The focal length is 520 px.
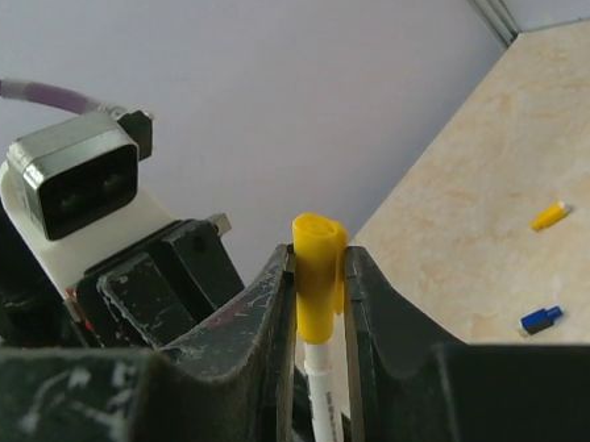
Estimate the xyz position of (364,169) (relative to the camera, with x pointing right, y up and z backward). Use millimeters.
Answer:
(114, 85, -835)

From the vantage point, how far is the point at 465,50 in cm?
85.6

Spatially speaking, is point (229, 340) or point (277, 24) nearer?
point (229, 340)

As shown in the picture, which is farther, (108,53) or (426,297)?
(108,53)

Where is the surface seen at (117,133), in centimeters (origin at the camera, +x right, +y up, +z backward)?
(-6.9, 3.5, -20.7)

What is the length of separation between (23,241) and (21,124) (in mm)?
492

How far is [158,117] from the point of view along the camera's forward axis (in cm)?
72.9

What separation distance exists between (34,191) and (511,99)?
667 millimetres

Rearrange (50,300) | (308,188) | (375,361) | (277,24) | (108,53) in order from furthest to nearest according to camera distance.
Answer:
(308,188), (277,24), (108,53), (50,300), (375,361)

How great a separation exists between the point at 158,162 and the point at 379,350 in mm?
700

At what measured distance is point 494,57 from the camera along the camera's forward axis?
87.5cm

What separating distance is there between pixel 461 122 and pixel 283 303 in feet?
2.379

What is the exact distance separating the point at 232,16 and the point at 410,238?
1.323 ft

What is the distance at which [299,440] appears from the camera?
0.194m

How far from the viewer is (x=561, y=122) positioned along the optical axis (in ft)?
1.909

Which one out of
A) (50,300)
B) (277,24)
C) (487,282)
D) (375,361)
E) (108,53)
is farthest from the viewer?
(277,24)

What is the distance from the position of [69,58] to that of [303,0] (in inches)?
13.28

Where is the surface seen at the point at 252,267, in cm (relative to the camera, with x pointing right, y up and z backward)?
(-6.4, -7.1, -80.7)

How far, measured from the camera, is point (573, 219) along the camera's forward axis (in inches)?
18.77

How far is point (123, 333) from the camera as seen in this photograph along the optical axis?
217mm

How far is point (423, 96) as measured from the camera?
0.846m

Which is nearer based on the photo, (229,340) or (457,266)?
(229,340)

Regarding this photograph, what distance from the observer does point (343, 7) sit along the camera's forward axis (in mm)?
779
